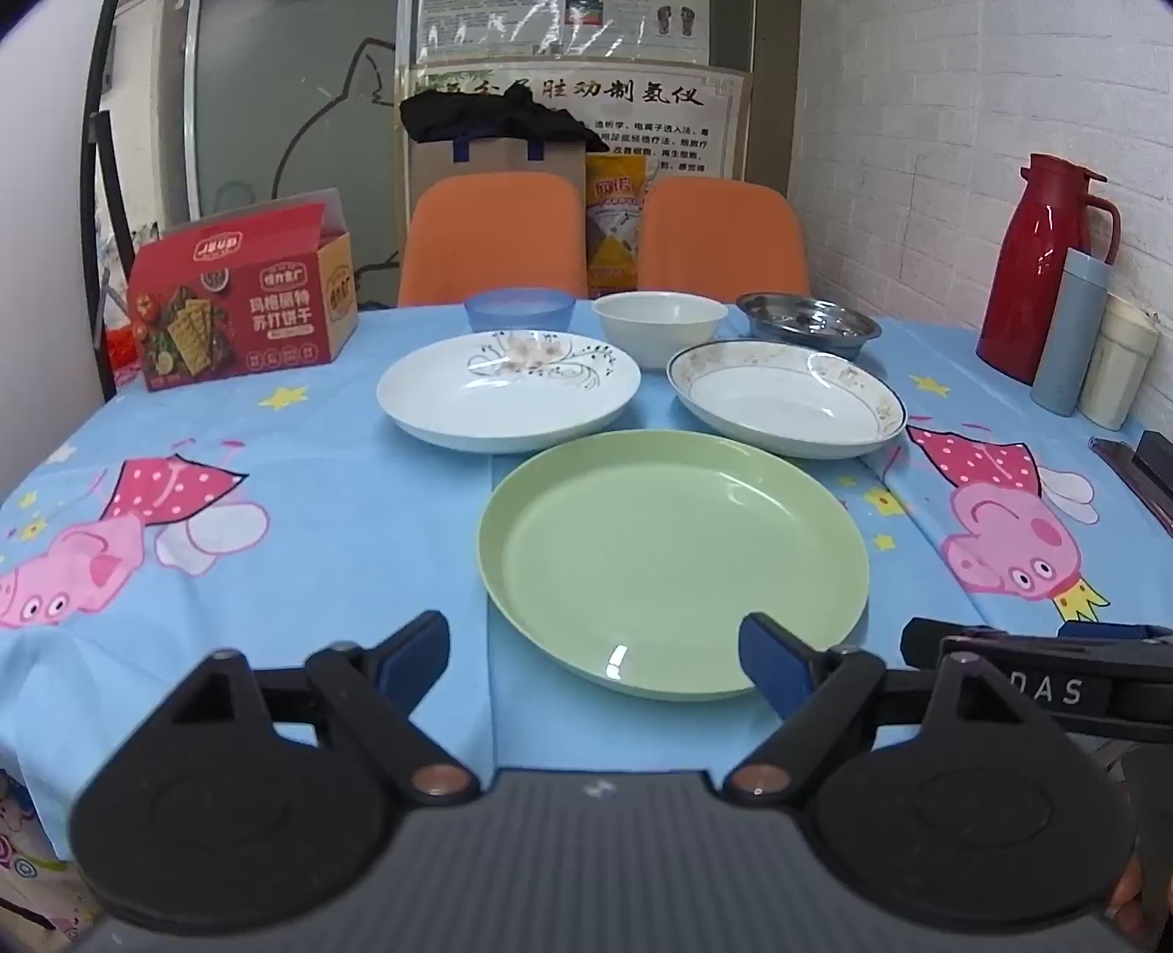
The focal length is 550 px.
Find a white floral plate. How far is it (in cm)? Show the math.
Location: (507, 394)
Edges: (376, 392), (636, 392)
Size in the image = 636 - 376 = 260 px
Real size ≈ 17.4 cm
Distance = focal length * real size / size in the image = 550 * 17.4 / 260 = 36.8 cm
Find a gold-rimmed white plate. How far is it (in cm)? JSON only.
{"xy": [787, 399], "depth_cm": 40.9}
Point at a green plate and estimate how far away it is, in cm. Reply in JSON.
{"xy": [676, 562], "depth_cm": 25.7}
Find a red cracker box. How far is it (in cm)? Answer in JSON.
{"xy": [242, 292], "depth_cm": 39.7}
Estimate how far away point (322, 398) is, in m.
0.396
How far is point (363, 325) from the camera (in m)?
0.545
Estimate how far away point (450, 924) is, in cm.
3.6
